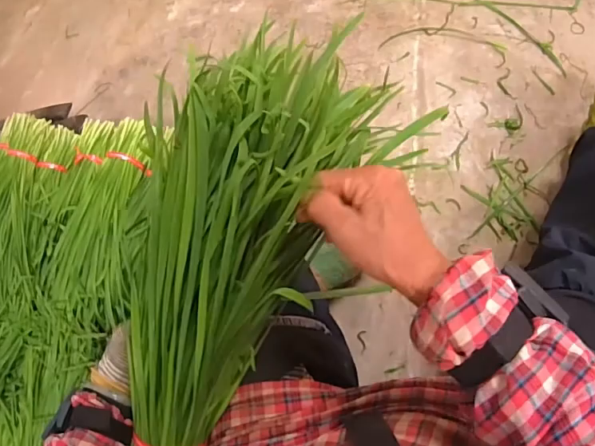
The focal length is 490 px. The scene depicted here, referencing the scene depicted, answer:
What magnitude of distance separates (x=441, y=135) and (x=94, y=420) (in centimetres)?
82.0

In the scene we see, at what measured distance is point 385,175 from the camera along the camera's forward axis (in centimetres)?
33.4

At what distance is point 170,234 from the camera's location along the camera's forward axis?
1.219ft

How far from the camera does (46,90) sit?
4.549 ft

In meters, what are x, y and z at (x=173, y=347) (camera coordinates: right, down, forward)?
(-0.097, 0.097, 0.367)

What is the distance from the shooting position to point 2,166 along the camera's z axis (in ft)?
3.020

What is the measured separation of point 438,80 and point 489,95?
123 millimetres

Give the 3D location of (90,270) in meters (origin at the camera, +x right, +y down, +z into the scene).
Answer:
(-0.370, 0.083, 0.821)

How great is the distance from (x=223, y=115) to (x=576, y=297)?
466mm

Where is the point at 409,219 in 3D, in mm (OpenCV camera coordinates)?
(76, -3, 329)

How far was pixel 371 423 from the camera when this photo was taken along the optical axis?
36.0 centimetres

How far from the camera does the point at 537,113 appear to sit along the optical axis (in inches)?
37.23

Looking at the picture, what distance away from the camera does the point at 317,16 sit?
1214 mm

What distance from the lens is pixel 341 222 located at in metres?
0.326

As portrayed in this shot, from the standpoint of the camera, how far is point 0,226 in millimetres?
871
